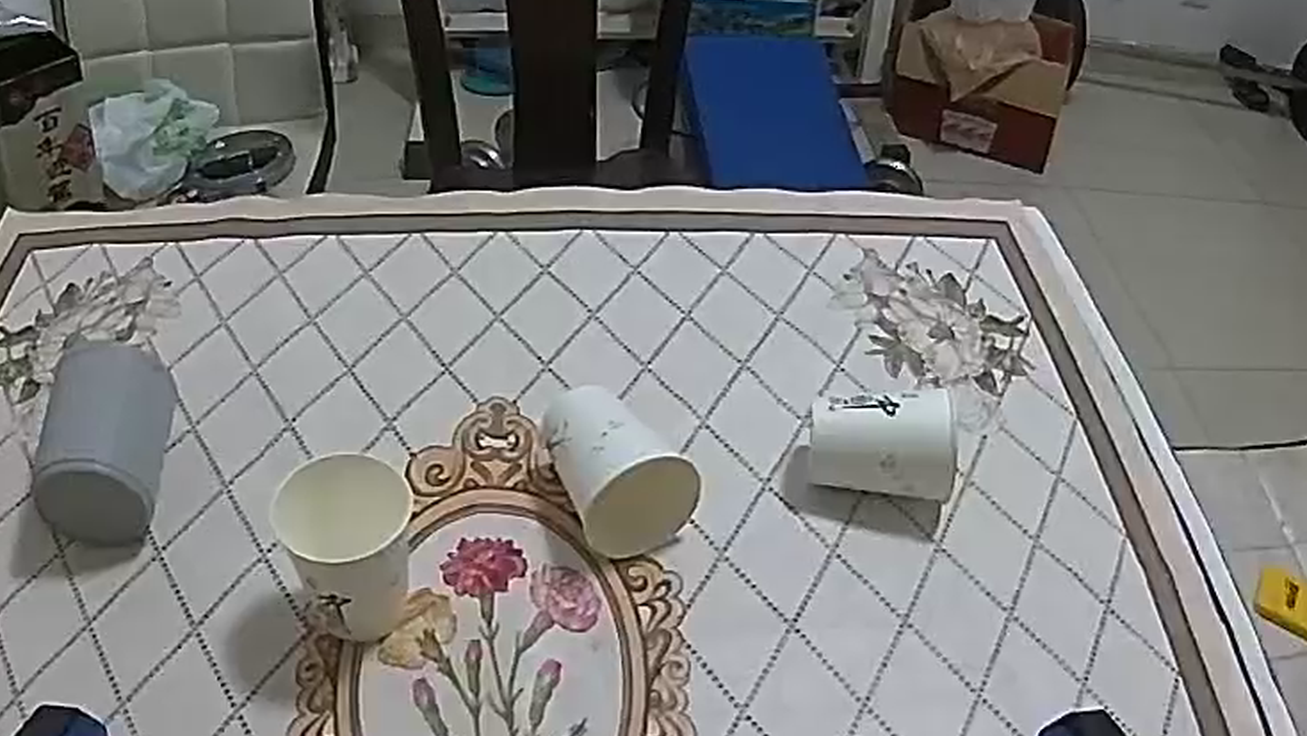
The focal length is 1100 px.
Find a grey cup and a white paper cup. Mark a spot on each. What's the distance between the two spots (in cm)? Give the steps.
Grey cup: at (107, 419), depth ≈ 61.0 cm
White paper cup: at (889, 442), depth ≈ 62.6 cm
Difference in the image plane ≈ 46.0 cm
Depth difference = 62.6 − 61.0 = 1.6 cm
Distance = √(difference in the image plane² + depth difference²) = √(46.0² + 1.6²) = 46.0 cm
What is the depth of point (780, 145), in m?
1.877
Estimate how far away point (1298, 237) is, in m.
2.143
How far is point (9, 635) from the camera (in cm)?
58.2
